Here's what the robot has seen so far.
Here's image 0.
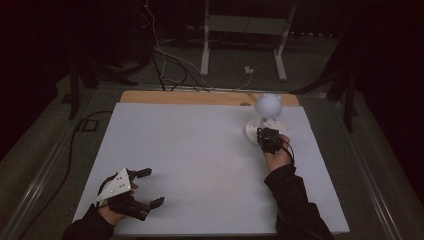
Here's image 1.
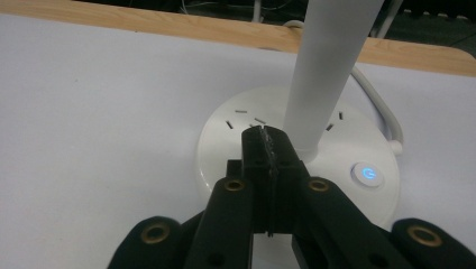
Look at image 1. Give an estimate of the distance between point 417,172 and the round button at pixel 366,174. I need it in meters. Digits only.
0.069

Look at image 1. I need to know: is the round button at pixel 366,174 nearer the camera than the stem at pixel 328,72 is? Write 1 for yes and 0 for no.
0

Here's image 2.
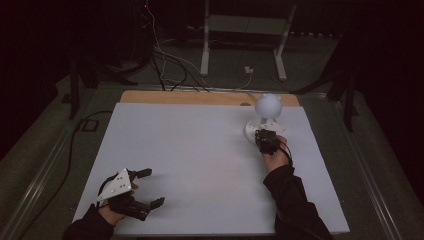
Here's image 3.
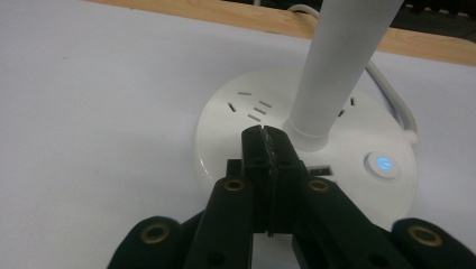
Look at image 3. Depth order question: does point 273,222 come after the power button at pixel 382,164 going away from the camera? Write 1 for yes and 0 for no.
0

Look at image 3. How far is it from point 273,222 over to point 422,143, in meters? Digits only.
0.154

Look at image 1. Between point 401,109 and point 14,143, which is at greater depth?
point 401,109

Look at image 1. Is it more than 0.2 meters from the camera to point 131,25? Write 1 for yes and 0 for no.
1

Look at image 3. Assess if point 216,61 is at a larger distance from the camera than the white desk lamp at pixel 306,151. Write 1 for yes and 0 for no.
1

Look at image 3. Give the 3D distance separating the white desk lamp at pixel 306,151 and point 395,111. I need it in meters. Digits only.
0.112

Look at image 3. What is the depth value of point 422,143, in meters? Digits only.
0.172

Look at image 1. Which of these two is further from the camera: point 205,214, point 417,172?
point 417,172

